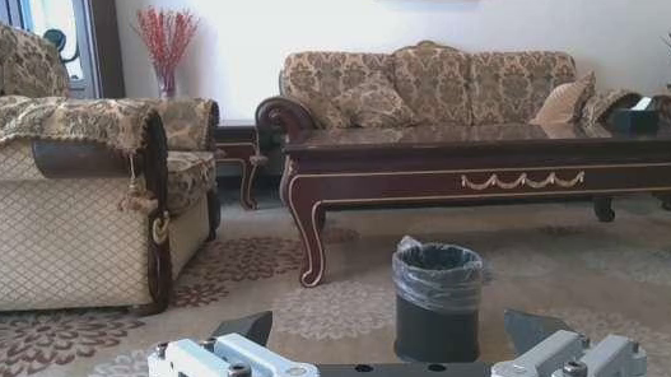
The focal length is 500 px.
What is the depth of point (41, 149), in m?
1.294
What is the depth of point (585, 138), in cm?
174.9
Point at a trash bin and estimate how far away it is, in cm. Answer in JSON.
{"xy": [436, 275], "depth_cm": 119.5}
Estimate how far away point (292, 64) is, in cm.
335.7
